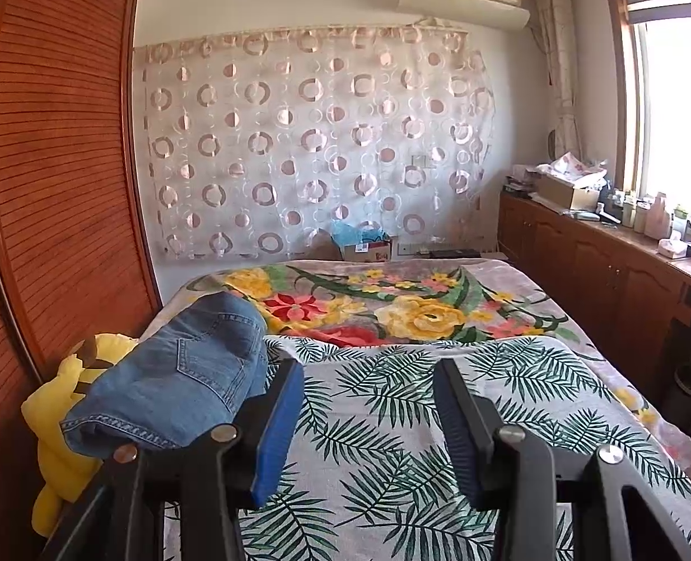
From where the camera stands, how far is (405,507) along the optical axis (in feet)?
0.930

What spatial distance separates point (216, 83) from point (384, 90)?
39.12 inches

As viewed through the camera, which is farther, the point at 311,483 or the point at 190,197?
the point at 190,197

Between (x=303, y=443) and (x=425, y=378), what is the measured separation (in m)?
0.198

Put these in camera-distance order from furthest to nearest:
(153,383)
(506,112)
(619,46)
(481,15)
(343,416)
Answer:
(506,112) > (481,15) > (619,46) > (343,416) > (153,383)

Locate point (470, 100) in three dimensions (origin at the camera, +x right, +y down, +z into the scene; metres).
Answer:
(0.763, -1.129, 1.846)

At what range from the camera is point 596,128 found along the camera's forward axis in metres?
1.495

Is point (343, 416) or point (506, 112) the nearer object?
point (343, 416)

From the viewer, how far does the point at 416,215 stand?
2.103 meters

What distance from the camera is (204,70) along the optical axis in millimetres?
1639

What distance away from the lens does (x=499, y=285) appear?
128.9cm

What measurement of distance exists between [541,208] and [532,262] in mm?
333

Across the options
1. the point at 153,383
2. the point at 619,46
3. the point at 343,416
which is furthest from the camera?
the point at 619,46

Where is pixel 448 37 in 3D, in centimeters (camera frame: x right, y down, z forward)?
(60.5, -150.3, 167.8)

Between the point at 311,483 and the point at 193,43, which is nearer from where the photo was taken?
the point at 311,483

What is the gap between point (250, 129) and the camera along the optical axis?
181.8 cm

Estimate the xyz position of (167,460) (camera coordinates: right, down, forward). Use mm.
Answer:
(-46, 45, 70)

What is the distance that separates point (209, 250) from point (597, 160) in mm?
2442

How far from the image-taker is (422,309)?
116.7cm

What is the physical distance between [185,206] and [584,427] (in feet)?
7.094

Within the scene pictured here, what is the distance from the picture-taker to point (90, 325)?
0.764m

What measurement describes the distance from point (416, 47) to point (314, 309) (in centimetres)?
166.6

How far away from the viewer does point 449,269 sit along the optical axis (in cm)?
146.3
